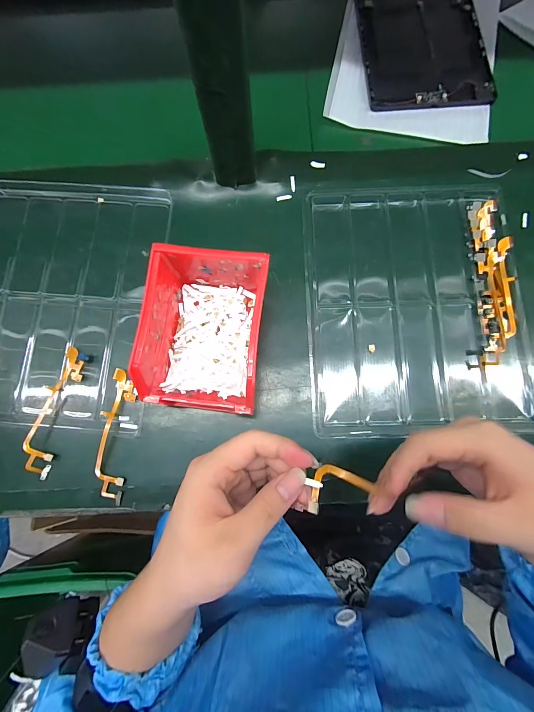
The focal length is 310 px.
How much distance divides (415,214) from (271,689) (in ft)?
1.54

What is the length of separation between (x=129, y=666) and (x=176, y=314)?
28.1 cm

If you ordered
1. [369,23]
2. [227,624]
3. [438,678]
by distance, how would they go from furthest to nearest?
[369,23] → [227,624] → [438,678]

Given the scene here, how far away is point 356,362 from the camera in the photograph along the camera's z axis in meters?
0.32

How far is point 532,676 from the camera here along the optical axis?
0.869ft

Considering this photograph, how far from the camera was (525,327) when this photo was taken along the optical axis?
0.32 metres

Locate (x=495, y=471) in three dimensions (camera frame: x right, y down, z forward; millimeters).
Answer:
(136, 68, 185)

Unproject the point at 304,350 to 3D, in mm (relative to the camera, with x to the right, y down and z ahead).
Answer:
(40, -6, 329)

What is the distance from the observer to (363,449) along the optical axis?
30.7 centimetres

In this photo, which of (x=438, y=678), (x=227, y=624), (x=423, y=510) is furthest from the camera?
(x=227, y=624)

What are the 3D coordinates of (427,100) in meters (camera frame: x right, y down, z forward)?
(0.205, -0.326, 0.397)

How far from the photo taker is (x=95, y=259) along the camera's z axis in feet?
1.15

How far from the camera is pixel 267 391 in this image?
32.0cm

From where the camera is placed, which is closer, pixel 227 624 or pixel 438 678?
pixel 438 678

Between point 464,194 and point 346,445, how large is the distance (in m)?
0.32

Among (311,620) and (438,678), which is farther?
(311,620)

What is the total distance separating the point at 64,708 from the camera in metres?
0.22

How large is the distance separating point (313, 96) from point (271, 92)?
0.06 meters

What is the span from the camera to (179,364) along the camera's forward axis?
1.037 feet

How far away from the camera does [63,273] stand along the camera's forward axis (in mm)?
348

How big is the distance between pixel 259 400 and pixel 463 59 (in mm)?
522

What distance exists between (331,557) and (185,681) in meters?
0.21

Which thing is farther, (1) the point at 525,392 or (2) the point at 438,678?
(1) the point at 525,392
